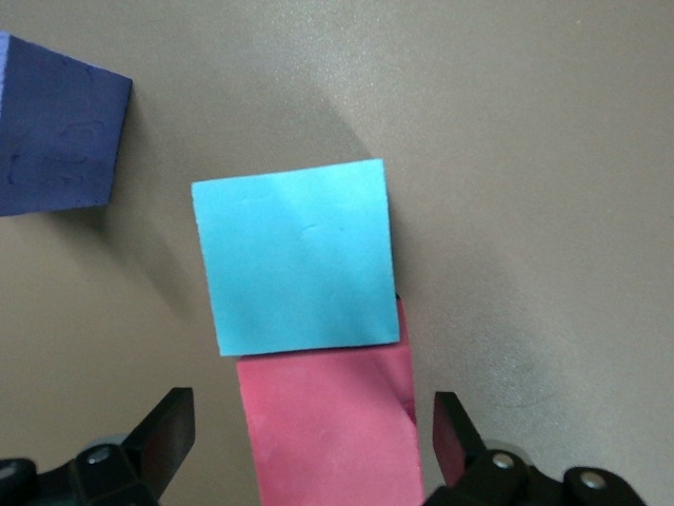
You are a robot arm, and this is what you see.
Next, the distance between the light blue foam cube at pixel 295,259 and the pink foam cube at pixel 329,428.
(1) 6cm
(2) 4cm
1
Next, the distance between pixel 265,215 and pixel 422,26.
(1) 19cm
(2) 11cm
2
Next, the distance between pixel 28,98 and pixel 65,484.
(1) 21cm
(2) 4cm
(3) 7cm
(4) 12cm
4
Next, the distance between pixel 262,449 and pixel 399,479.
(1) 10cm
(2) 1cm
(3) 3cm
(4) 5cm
4
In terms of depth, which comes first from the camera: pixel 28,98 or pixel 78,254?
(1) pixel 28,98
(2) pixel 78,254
1
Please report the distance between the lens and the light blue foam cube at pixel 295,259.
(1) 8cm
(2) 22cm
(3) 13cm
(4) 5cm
3
